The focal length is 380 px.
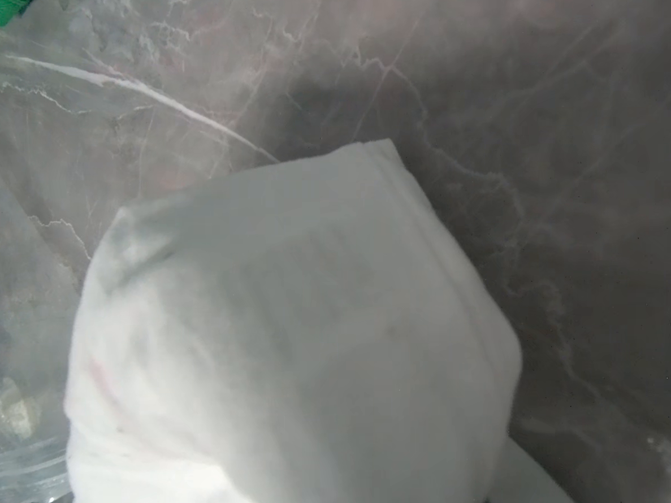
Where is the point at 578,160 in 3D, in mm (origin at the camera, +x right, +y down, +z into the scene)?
(61, -21, 85)

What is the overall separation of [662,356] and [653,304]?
0.040ft

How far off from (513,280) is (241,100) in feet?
0.40

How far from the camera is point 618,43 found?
76 mm

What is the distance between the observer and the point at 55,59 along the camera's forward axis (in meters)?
0.25

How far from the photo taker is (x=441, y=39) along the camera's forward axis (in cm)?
10.2

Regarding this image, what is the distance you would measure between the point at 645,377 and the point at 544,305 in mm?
28

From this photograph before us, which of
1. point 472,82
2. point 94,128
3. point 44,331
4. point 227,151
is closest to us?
point 472,82

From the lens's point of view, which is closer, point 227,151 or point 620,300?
point 620,300

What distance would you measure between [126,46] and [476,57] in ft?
0.59

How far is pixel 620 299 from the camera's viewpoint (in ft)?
0.28

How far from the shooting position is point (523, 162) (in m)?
0.09

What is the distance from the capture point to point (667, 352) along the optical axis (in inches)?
3.13

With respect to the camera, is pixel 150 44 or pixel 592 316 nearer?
pixel 592 316

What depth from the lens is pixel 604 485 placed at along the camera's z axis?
0.09 m

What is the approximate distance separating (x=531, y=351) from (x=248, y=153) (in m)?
0.12

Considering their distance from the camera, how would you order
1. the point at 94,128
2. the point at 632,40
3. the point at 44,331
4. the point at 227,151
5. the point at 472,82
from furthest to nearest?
the point at 44,331 > the point at 94,128 > the point at 227,151 > the point at 472,82 > the point at 632,40

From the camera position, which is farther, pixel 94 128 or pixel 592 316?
pixel 94 128

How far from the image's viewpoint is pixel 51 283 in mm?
317

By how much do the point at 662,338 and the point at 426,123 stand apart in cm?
8.1

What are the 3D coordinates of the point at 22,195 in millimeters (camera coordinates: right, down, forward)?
(-221, -39, 321)

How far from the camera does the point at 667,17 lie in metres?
0.07

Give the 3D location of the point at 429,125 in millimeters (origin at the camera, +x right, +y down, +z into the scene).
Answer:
(29, -35, 109)
